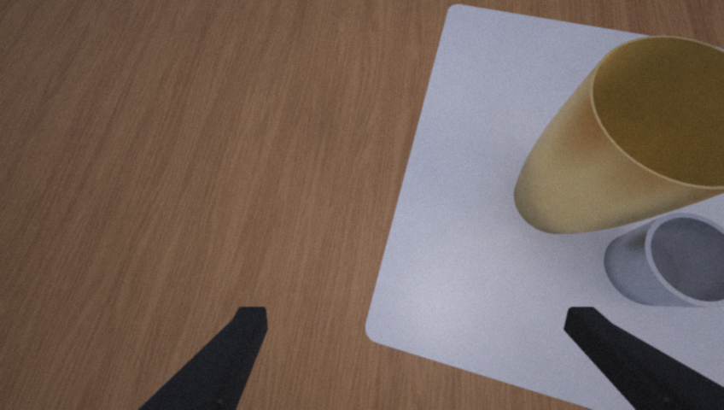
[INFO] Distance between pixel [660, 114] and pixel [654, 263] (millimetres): 121
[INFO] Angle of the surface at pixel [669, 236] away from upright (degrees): 4
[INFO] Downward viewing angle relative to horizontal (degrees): 70
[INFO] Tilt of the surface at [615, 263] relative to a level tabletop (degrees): 85
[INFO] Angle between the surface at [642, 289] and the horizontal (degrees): 86
